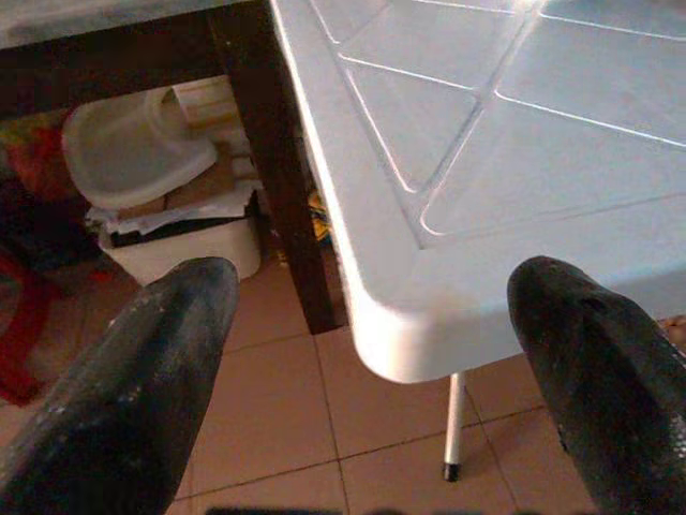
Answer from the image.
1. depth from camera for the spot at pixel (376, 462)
0.783 metres
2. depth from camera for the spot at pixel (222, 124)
0.970 metres
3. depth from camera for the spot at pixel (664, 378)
0.060 metres
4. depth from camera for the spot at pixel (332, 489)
0.765 metres
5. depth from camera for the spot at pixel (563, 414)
0.077 metres
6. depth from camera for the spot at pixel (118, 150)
0.929 metres
